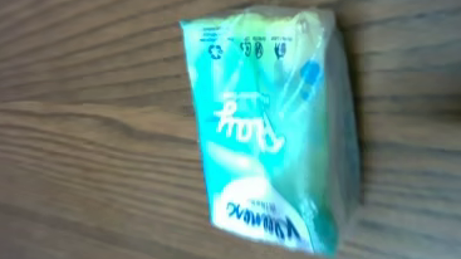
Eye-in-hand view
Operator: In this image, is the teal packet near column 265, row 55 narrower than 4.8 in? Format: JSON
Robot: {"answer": true}
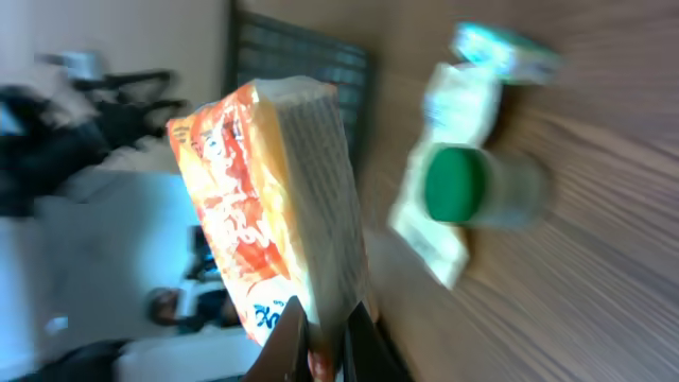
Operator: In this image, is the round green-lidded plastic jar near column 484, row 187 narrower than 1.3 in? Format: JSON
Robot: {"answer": false}
